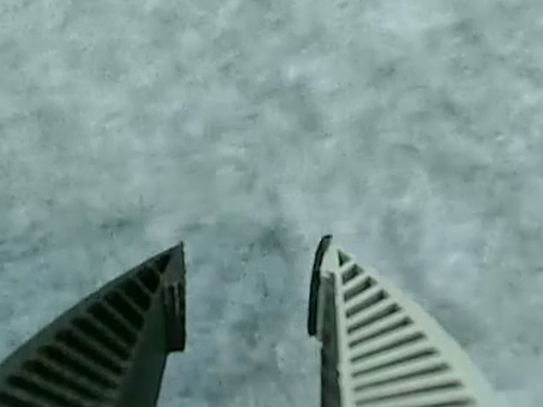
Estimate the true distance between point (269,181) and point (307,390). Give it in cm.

about 4.3 centimeters

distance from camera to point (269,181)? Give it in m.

about 0.141 meters

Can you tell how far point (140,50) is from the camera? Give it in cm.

about 14.7 centimeters

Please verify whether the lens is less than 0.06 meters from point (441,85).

no

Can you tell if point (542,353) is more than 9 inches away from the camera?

no

